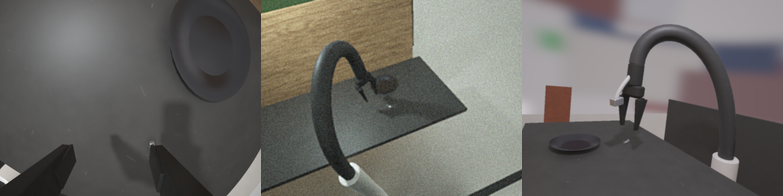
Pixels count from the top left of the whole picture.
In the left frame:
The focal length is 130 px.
[request] the spot at pixel (24, 157) vs the spot at pixel (223, 7), which is further away
Use a full sentence.
[reply] Comparing how far the spot at pixel (24, 157) and the spot at pixel (223, 7) are from the camera, the farther is the spot at pixel (24, 157).
[request] The spot at pixel (71, 168) vs the spot at pixel (148, 67), which is nearer the lens? Use a full sentence.
[reply] Of the spot at pixel (71, 168) and the spot at pixel (148, 67), the shallower in depth is the spot at pixel (71, 168).
[request] How far off is the spot at pixel (125, 80) from whoever took this picture? No need to be exact. Use a full sentence.
[reply] The camera sees the spot at pixel (125, 80) at a depth of 17 centimeters.
[request] Not the pixel distance, the real one: how far is the spot at pixel (24, 157) from the spot at pixel (125, 80)? No need to be exact. Use a full sentence.
[reply] Between the spot at pixel (24, 157) and the spot at pixel (125, 80), the distance is 24 centimeters.
[request] What is the direct line distance between the spot at pixel (71, 168) and the spot at pixel (125, 50)? No need to be exact. Use a full sentence.
[reply] Going straight from the spot at pixel (71, 168) to the spot at pixel (125, 50) covers 14 centimeters.
[request] Distance of the spot at pixel (223, 7) relative to the spot at pixel (78, 8)? No need to be exact. Use a full sentence.
[reply] Between the spot at pixel (78, 8) and the spot at pixel (223, 7), the distance is 23 centimeters.
[request] From where this photo was taken, how far away is the spot at pixel (125, 50)? No need to be exact. Use a full sentence.
[reply] The estimated depth of the spot at pixel (125, 50) from the camera is 16 centimeters.
